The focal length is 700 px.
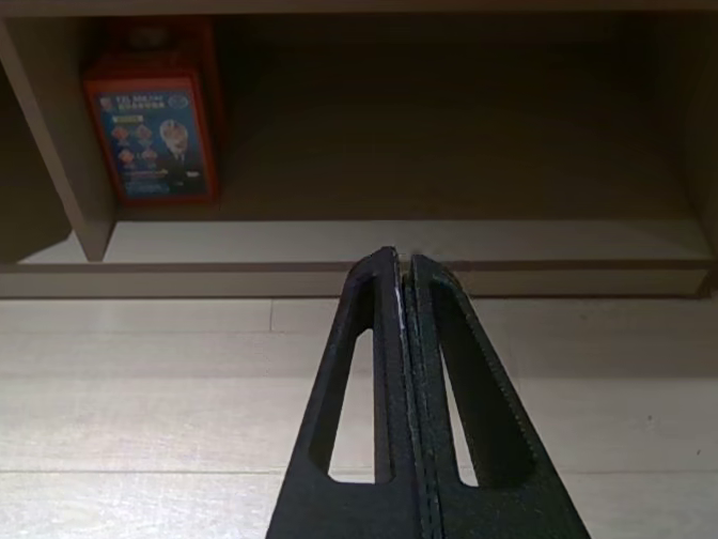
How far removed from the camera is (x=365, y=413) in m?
0.771

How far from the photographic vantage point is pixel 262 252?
35.02 inches

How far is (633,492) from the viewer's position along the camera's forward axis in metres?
0.761

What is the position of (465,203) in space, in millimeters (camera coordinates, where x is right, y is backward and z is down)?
(143, -944, -88)

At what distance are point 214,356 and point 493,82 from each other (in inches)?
24.08

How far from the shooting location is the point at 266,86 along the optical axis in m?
1.107

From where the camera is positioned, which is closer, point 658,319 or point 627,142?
point 658,319

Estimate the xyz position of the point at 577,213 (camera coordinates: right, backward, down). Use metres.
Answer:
(0.290, -0.936, -0.075)

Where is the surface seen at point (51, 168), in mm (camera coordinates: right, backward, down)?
(-338, -760, -111)

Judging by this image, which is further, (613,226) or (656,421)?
(613,226)

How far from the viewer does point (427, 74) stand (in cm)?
112.8

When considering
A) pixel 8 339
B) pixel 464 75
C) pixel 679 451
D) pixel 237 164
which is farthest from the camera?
pixel 464 75

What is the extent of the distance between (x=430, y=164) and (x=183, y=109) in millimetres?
351

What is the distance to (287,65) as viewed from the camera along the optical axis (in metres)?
1.139

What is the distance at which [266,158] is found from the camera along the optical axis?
100.3 centimetres

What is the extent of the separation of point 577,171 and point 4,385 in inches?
31.78

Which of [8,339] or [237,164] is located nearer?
[8,339]

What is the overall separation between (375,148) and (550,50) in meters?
0.375

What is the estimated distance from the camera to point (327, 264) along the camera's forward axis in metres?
0.882

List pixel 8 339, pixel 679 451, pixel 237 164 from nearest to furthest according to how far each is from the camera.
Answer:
pixel 679 451 → pixel 8 339 → pixel 237 164

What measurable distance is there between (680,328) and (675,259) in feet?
0.308

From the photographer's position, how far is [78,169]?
808mm

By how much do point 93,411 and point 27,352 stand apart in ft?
0.441
